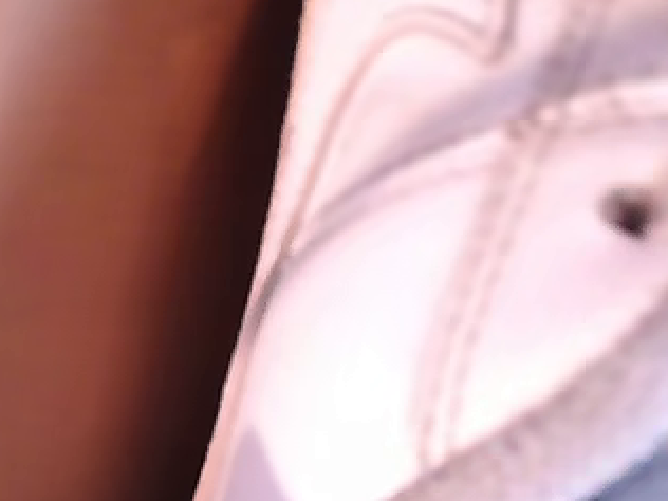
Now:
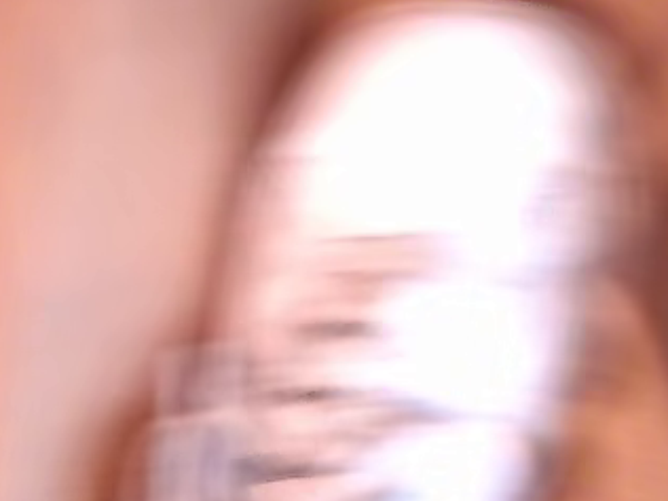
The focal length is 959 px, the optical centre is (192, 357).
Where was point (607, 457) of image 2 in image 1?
out of view
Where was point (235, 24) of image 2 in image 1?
out of view
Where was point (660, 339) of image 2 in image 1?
out of view
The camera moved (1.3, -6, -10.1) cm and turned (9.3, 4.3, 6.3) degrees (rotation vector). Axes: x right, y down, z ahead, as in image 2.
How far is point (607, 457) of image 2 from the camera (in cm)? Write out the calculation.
Match in image 1: out of view, so can't triangulate
Depth ≈ 25.4 cm
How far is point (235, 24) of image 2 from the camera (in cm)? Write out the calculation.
Match in image 1: out of view, so can't triangulate
Depth ≈ 27.4 cm
